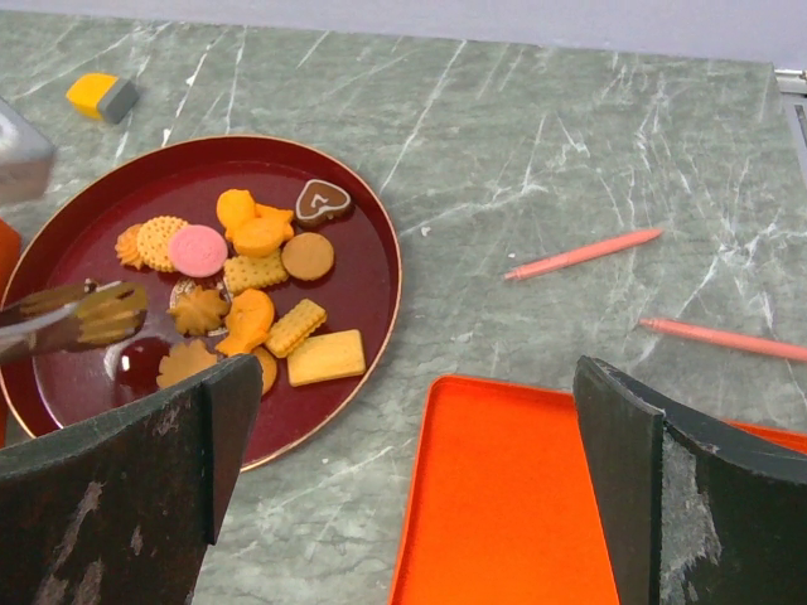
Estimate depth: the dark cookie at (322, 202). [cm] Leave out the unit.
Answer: 46.6
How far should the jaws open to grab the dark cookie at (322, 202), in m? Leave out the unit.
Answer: 0.047
